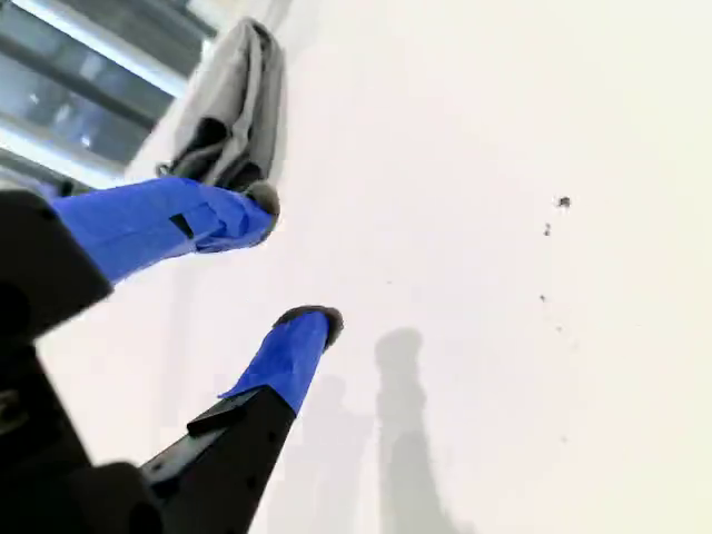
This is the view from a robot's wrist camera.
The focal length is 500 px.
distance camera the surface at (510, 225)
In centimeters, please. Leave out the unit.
16.0
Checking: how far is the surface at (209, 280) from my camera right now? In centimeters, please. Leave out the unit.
34.1
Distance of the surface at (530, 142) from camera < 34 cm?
yes
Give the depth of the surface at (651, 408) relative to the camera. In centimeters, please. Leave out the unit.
10.9
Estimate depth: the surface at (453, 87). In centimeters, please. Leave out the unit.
22.0
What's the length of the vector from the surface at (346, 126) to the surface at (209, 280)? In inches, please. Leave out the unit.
5.5
